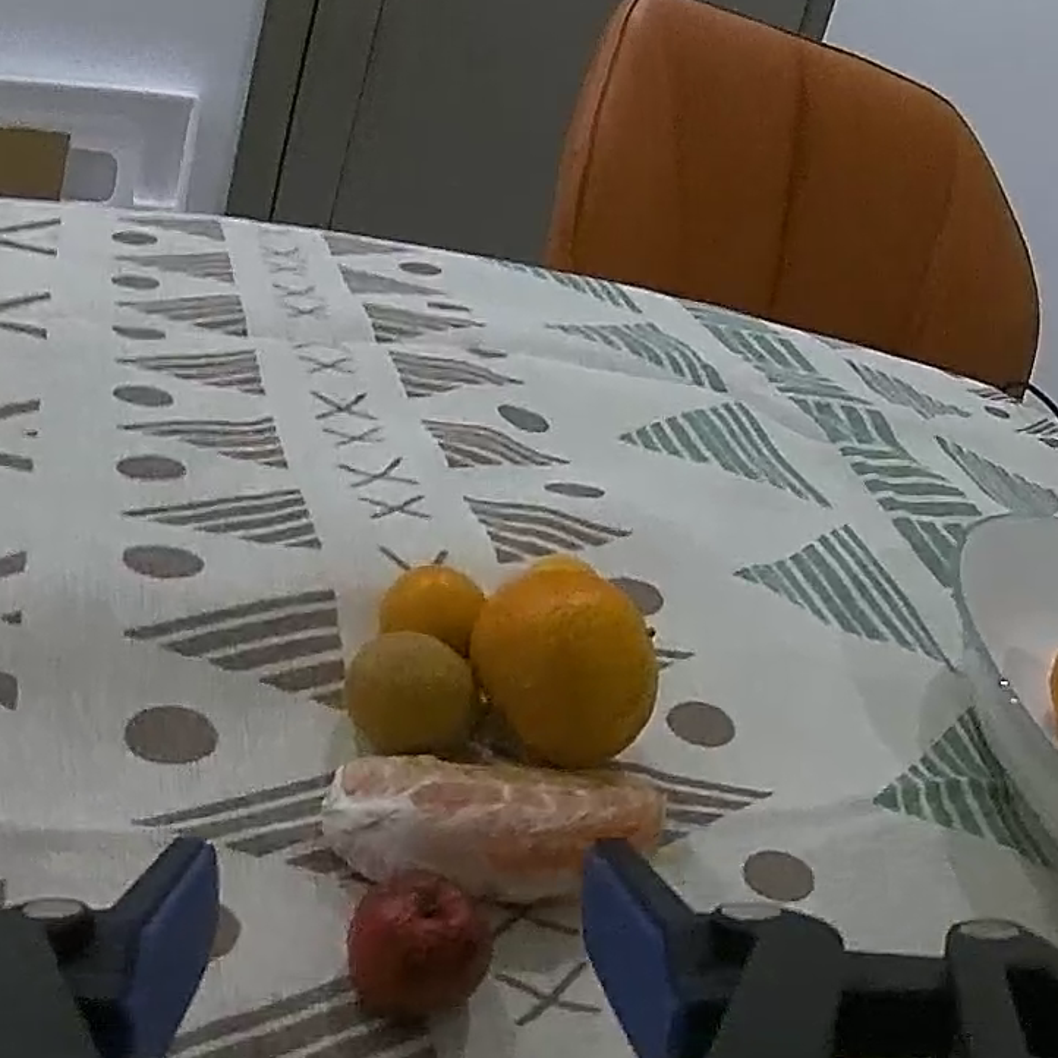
The white plate seen at [1039, 581] is the destination. Which way should the dark red apple be pushed: left or right?
1) left 2) right
2
In the image, should the dark red apple move up or down to reach the white plate seen at [1039, 581]?
1) down 2) up
2
The white plate seen at [1039, 581] is staying where it is; to get the dark red apple there, must it go farther from the camera or closer to it?
1) closer 2) farther
2
I'm curious, is the dark red apple wider than 6 centimetres?
1) Yes 2) No
2
